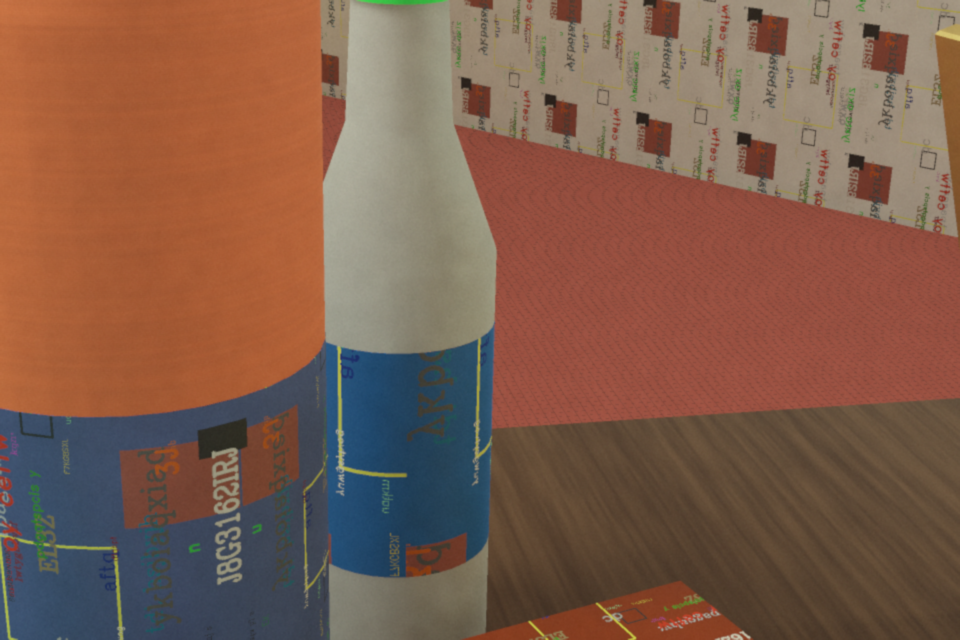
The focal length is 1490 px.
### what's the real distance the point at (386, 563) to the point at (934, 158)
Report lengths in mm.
roughly 2883 mm

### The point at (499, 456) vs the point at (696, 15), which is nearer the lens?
the point at (499, 456)

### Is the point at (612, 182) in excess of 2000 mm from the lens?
yes

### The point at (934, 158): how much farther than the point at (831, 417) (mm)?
roughly 2456 mm

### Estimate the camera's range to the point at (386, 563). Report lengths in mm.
roughly 462 mm

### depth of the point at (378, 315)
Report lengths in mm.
roughly 434 mm

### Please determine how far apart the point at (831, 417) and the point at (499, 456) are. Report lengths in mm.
roughly 160 mm

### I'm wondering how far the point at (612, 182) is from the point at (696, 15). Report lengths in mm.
roughly 427 mm

